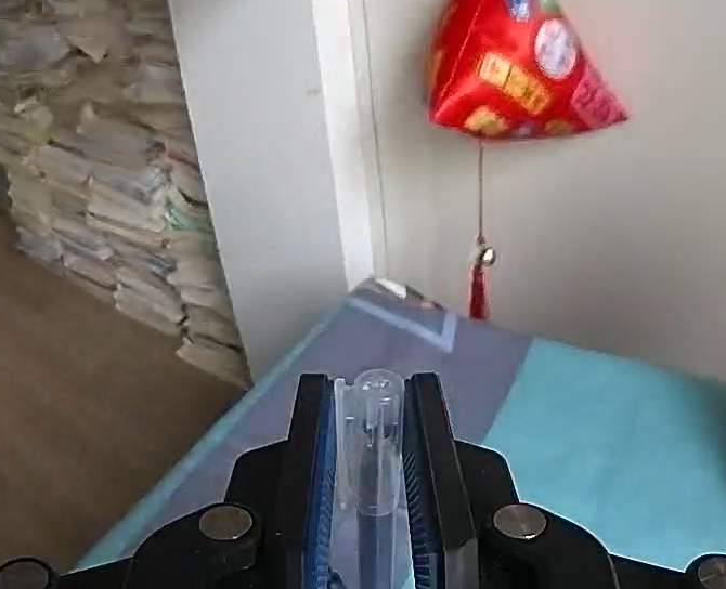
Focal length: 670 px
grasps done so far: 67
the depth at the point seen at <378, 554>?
11.8 centimetres.
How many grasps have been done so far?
67 grasps
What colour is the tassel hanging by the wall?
The tassel is red.
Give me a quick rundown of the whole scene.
A black two-jaw gripper is holding a clear, pen-like object with a cap over a surface covered in patterned fabric. A shiny decoration with a tassel hangs against a pale wall behind it. On the left there's a brown floor and a big pile of what looks like stacked papers or packets.
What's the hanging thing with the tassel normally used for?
Decoration
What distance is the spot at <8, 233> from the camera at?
181.4 centimetres.
